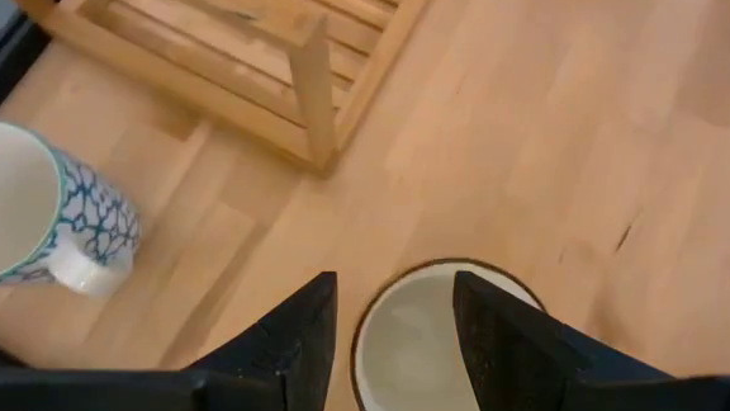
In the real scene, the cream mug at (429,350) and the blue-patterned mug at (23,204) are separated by 10in, point to point.
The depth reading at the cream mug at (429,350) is 12in.
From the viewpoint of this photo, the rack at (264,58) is 13in away.
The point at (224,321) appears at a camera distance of 11in.
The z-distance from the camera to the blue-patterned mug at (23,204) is 8in.
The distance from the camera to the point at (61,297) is 11in.
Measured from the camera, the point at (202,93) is 12in away.
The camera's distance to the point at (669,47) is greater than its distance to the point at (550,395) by 12in.
